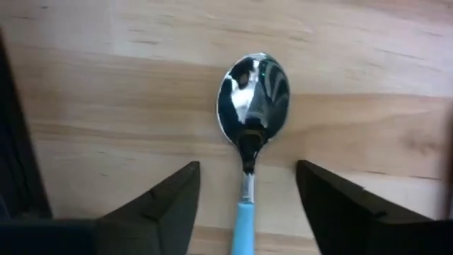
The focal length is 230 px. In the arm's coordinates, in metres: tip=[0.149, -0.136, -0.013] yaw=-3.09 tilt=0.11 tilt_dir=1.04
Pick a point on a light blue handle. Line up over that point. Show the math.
Light blue handle: at (244, 227)
Going straight down, the gripper lands at: (249, 169)
Offset right in the picture ≈ -0.002 m
Offset up in the picture ≈ -0.025 m
Picture right, in the arm's axes = (cos(yaw), sin(yaw)) = (cos(-3.09), sin(-3.09)) = (-0.999, -0.052)
Picture up, in the arm's axes = (-sin(yaw), cos(yaw)) = (0.052, -0.999)
Move = offset right * picture right + offset up * picture up = -0.002 * (-0.999, -0.052) + (-0.025) * (0.052, -0.999) = (0.001, 0.025) m
New position = tip + move = (0.149, -0.136) + (0.001, 0.025) = (0.150, -0.111) m
Distance to move = sqrt(0.001^2 + 0.025^2) = 0.025 m
Lined up before the move (within 0.02 m)? 0.025 >= 0.02, so no
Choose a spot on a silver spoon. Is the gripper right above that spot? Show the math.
Silver spoon: at (253, 92)
Going straight down, the gripper lands at: (249, 169)
Offset right in the picture ≈ 0.000 m
Offset up in the picture ≈ 0.040 m
Picture right, in the arm's axes = (cos(yaw), sin(yaw)) = (cos(-3.09), sin(-3.09)) = (-0.999, -0.052)
Picture up, in the arm's axes = (-sin(yaw), cos(yaw)) = (0.052, -0.999)
Move = offset right * picture right + offset up * picture up = 0.000 * (-0.999, -0.052) + 0.040 * (0.052, -0.999) = (0.002, -0.040) m
New position = tip + move = (0.149, -0.136) + (0.002, -0.040) = (0.151, -0.176) m
Distance to move = sqrt(0.002^2 + (-0.040)^2) = 0.040 m
Lined up (within 0.02 m)? 0.040 >= 0.02, so no
